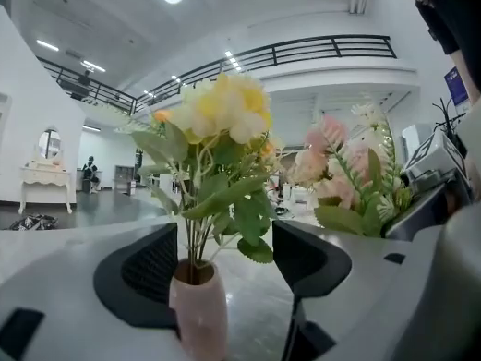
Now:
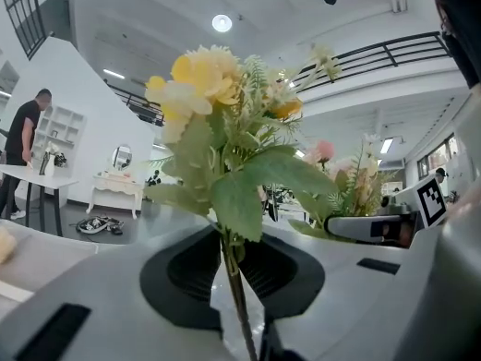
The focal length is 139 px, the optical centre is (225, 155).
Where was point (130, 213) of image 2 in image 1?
[65, 208]
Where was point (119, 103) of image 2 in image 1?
[49, 80]
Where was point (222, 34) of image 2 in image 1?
[171, 6]
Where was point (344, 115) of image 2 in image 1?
[284, 98]
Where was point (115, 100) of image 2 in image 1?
[45, 75]
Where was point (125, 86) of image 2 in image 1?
[58, 59]
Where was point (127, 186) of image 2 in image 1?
[58, 175]
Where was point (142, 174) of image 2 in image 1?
[73, 161]
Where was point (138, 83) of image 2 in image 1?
[74, 56]
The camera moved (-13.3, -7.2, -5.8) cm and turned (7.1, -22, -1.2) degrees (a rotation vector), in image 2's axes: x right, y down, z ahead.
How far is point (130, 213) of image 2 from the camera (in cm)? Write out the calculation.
Same point in image 1: (65, 208)
Lens distortion: too large to triangulate
Estimated depth ≈ 258.0 cm
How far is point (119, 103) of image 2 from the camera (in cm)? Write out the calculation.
Same point in image 1: (49, 80)
Lens distortion: too large to triangulate
Estimated depth ≈ 265.4 cm
